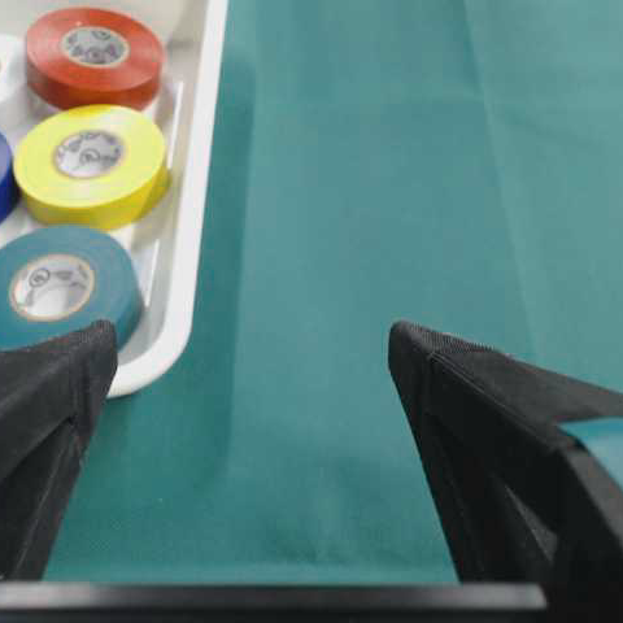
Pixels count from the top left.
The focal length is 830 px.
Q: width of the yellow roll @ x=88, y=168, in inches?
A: 2.9 inches
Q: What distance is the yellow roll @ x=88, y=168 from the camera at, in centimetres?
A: 41.8 centimetres
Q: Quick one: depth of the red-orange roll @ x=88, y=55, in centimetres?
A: 44.5 centimetres
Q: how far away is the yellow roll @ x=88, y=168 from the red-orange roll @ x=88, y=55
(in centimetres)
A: 7.0 centimetres
